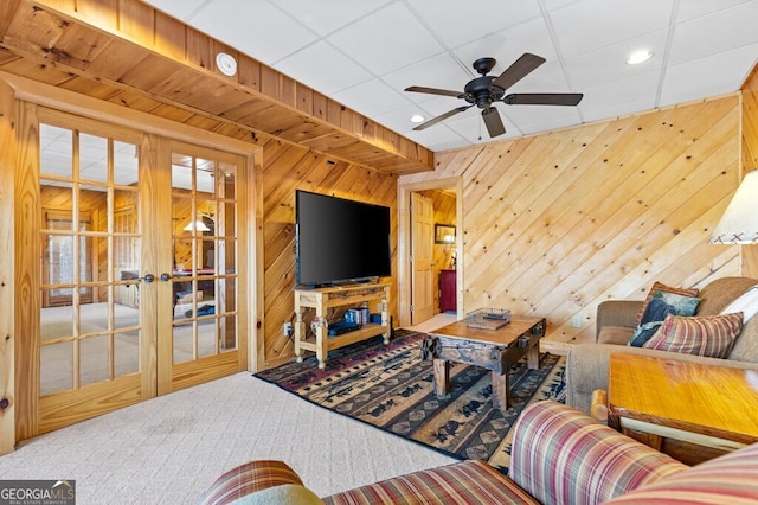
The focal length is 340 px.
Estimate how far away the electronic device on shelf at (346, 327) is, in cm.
380.1
